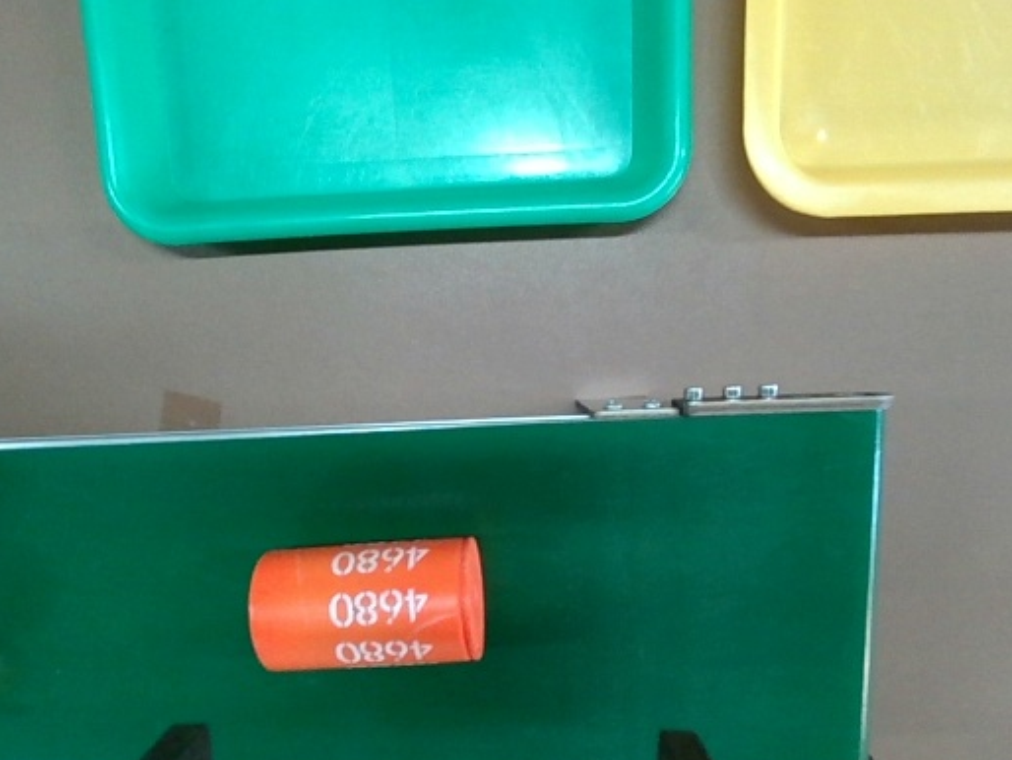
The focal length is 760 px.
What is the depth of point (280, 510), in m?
0.302
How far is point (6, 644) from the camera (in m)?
0.319
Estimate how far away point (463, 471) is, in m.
0.295
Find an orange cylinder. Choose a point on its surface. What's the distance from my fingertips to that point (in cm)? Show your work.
Where the fingertips would meet: at (441, 751), depth ≈ 16.4 cm
Orange cylinder: at (369, 605), depth ≈ 25.0 cm
Forward = object depth - fingertip depth = 25.0 - 16.4 = 8.6 cm
Right of the fingertips ≈ -2.9 cm
Down from the fingertips ≈ -1.7 cm
Distance = √(forward² + right² + down²) = √(8.6² + (-2.9)² + (-1.7)²) = 9.2 cm
